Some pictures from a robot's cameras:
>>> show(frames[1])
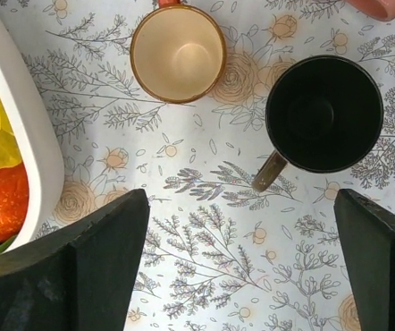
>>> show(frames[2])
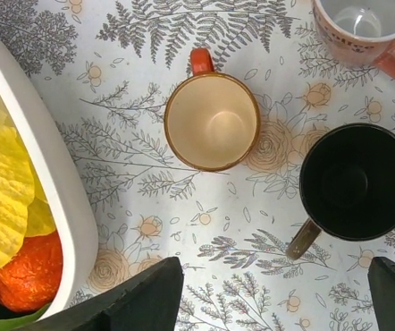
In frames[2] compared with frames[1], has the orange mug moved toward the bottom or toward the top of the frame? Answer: toward the bottom
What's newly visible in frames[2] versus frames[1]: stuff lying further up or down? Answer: up
